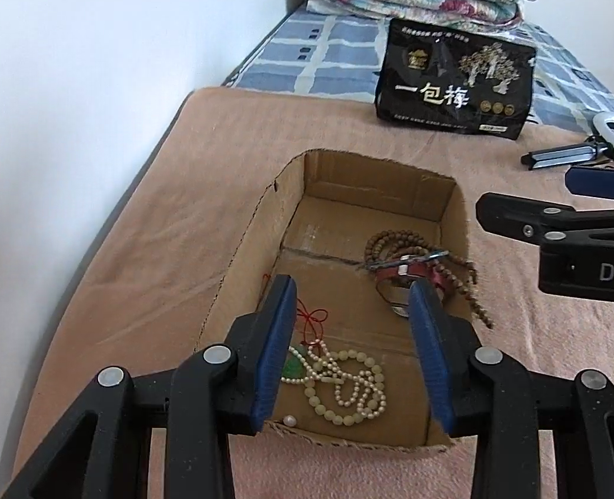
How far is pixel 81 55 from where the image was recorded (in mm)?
278

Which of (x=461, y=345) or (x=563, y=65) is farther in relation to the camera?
(x=563, y=65)

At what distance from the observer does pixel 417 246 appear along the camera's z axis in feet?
1.122

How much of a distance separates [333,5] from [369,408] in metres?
1.067

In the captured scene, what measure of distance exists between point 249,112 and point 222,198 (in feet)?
0.585

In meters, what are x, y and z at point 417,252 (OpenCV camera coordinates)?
(0.105, 0.004, 0.336)

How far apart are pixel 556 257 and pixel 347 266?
24.5 centimetres

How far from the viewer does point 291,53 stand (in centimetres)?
72.6

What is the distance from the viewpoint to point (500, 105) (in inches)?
17.55

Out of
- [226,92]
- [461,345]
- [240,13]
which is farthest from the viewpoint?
[240,13]

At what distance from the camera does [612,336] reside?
26.7cm

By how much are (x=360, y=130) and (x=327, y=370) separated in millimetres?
343

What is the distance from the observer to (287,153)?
0.452m

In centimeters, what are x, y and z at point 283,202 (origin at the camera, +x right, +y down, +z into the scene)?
(-2.3, -4.5, 34.9)

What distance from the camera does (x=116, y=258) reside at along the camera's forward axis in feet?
1.117

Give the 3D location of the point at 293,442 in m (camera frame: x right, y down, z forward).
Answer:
(-0.014, 0.144, 0.243)

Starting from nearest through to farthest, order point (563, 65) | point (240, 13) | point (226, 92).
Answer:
point (226, 92) → point (240, 13) → point (563, 65)

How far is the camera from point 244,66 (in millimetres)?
673

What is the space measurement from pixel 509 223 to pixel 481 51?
0.414 m

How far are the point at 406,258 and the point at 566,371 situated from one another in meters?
0.191

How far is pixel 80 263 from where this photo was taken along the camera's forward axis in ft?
1.131

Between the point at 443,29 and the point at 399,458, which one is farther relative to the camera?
the point at 443,29

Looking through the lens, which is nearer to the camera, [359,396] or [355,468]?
[355,468]
